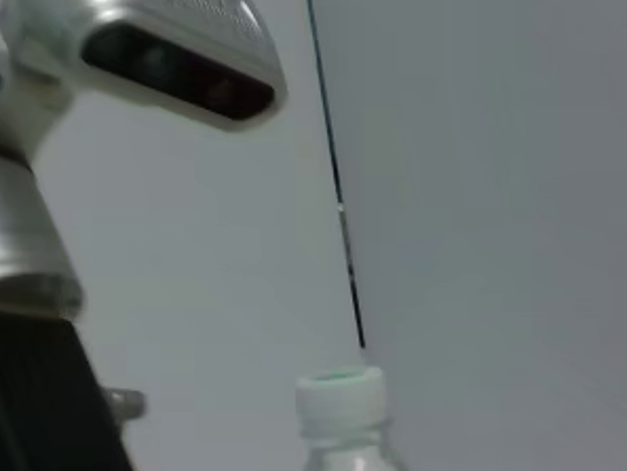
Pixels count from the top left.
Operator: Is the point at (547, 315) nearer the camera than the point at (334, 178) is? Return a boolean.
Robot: True
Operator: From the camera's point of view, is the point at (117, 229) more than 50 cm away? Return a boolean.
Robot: True
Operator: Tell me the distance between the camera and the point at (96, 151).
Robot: 91.5 cm.
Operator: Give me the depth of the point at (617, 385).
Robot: 77.7 cm.
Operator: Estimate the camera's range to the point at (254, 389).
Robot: 96.4 cm.
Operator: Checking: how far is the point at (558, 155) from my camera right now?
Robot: 78.7 cm.
